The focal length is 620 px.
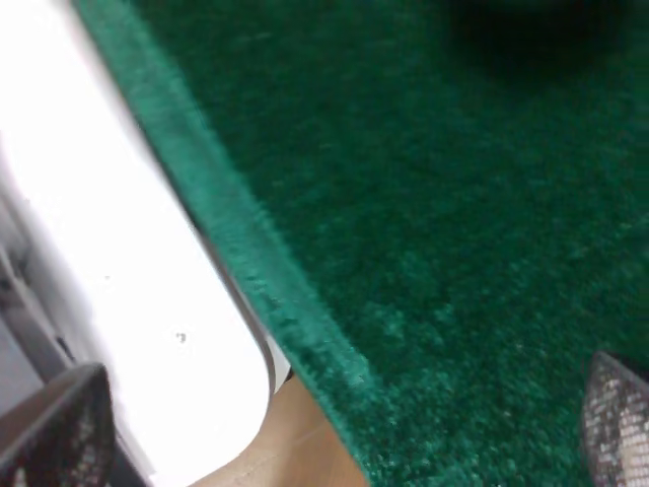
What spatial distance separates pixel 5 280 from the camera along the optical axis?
42.7 cm

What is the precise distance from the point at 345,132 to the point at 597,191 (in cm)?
13.1

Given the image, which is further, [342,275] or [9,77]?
[9,77]

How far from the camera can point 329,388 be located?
33.4 centimetres

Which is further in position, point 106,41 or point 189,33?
point 106,41

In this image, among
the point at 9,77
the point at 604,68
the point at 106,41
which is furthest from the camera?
the point at 9,77

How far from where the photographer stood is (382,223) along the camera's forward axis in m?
0.321

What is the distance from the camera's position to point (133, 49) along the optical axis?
351mm

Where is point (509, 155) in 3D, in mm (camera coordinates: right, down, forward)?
(93, -45, 316)

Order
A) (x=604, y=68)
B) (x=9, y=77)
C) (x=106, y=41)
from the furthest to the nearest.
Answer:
(x=9, y=77) > (x=106, y=41) > (x=604, y=68)

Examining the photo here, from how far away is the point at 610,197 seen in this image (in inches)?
12.37

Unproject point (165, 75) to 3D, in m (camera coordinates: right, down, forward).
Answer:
(-0.088, -0.092, 0.338)

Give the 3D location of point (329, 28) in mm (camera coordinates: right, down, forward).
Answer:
(1, -111, 320)

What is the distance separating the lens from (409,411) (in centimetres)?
32.5

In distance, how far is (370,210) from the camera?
12.66 inches

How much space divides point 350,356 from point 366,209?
0.079m

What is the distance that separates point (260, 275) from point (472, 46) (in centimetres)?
16.5

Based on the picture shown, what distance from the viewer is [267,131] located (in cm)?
32.5

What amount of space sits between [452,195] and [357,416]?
4.98 inches

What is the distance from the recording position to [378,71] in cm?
31.9

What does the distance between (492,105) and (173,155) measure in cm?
18.4

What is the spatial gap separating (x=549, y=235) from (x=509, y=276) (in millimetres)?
29

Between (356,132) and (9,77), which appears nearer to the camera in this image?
(356,132)
